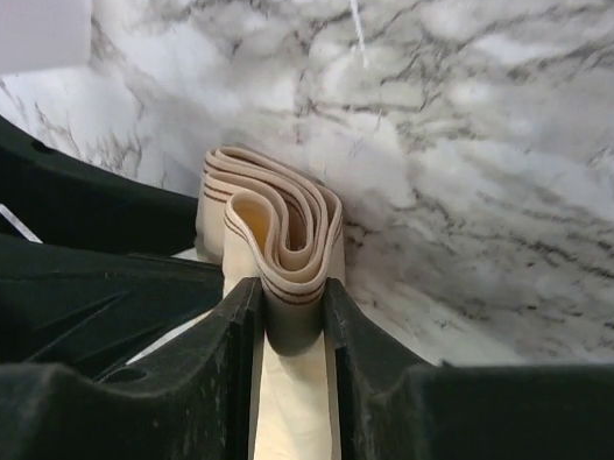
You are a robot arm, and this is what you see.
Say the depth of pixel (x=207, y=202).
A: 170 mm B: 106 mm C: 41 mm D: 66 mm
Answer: A: 170 mm
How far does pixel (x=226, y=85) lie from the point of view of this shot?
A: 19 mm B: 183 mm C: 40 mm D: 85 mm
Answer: B: 183 mm
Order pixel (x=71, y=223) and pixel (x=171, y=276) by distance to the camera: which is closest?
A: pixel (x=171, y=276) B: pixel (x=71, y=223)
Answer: A: pixel (x=171, y=276)
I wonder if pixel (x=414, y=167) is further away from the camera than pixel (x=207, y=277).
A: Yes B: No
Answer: B: No
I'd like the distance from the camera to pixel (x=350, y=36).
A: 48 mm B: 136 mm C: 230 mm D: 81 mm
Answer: B: 136 mm
